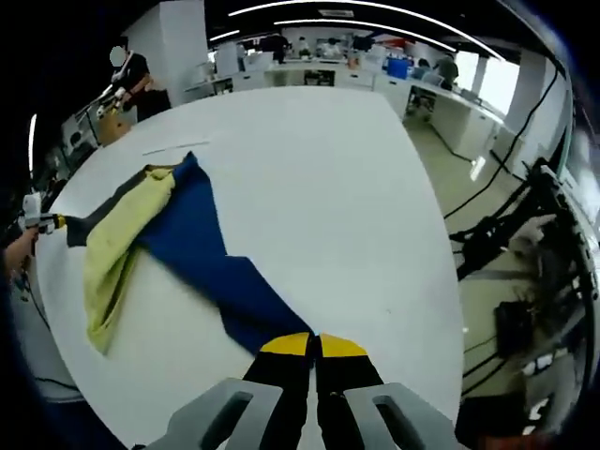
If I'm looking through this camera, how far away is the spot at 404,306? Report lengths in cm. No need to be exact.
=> 17
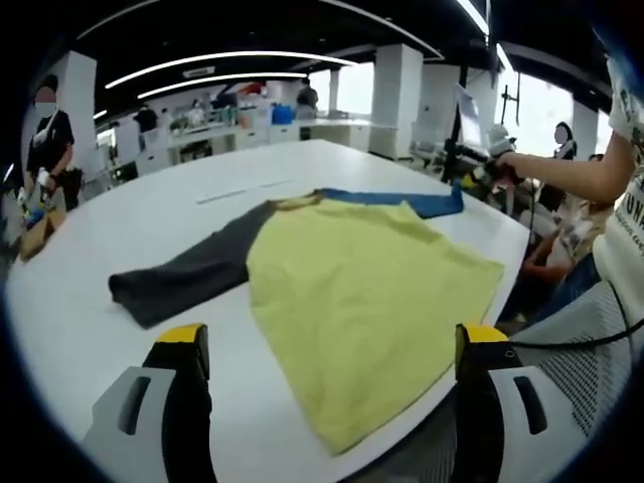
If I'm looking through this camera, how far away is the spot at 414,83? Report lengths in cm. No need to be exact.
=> 305
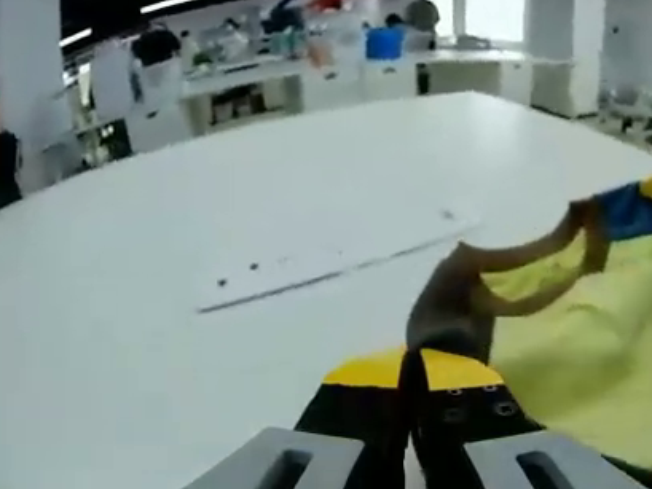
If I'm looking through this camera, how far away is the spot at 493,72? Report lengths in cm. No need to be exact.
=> 223
